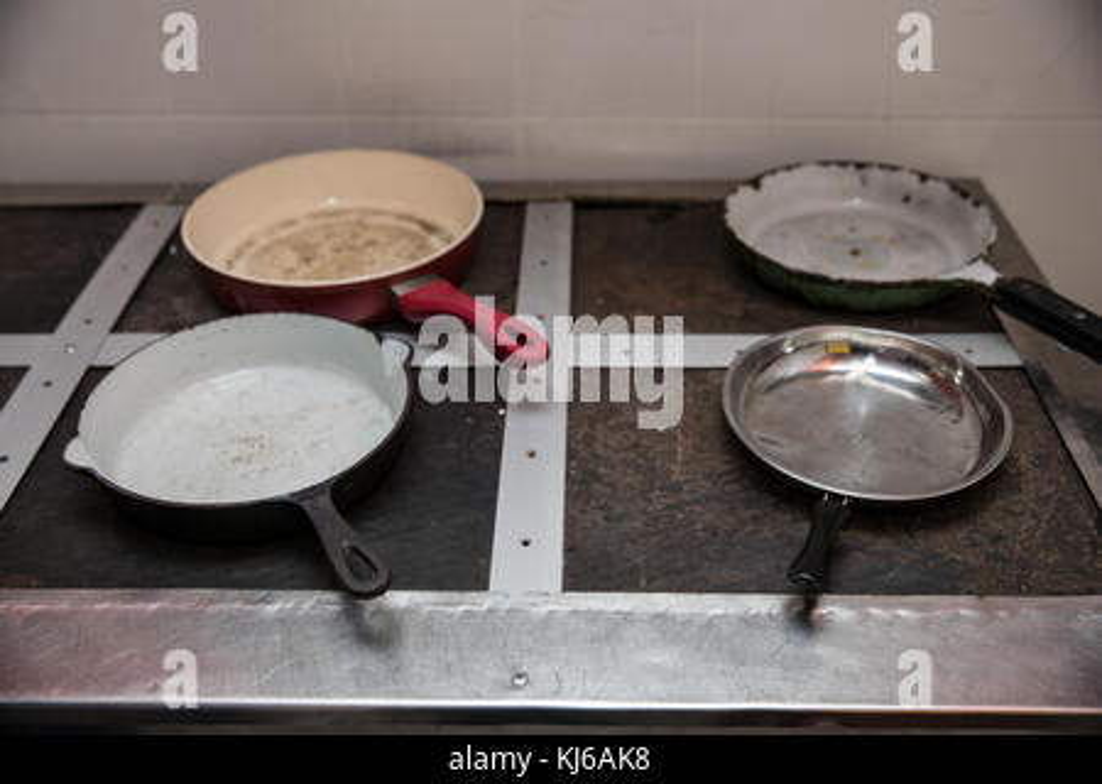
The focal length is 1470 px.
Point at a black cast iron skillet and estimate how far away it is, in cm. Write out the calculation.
Position in the image: (253, 432)
Opposite edges: (67, 447), (405, 429)
Span in pixels = √((405 - 67)² + (447 - 429)²) = 338 px
Physical span ≈ 26.6 cm
Depth = focal length × physical span / span in pixels = 1470 × 26.6 / 338 = 115.7 cm
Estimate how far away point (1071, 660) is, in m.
0.988
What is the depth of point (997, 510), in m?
1.084
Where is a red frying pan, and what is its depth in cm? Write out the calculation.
Position in the image: (348, 243)
Opposite edges: (187, 214), (544, 341)
Span in pixels = √((544 - 187)² + (341 - 214)²) = 379 px
Physical span ≈ 35.3 cm
Depth = focal length × physical span / span in pixels = 1470 × 35.3 / 379 = 136.9 cm
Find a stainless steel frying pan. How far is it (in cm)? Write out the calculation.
Position in the image: (863, 422)
Opposite edges: (723, 410), (1012, 434)
Span in pixels = √((1012 - 723)² + (434 - 410)²) = 290 px
Physical span ≈ 23.1 cm
Depth = focal length × physical span / span in pixels = 1470 × 23.1 / 290 = 117.1 cm
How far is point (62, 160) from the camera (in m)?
1.495
